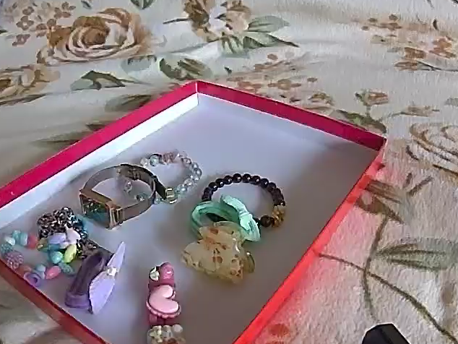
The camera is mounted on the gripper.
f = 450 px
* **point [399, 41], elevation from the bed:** 29 millimeters
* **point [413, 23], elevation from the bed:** 57 millimeters
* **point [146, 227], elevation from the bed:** 0 millimeters
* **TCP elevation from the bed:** 99 millimeters
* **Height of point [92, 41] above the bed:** 30 millimeters
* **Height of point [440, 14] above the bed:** 75 millimeters
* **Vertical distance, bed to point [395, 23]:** 53 millimeters
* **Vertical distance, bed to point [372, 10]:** 69 millimeters
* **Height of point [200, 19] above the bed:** 50 millimeters
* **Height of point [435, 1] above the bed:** 92 millimeters
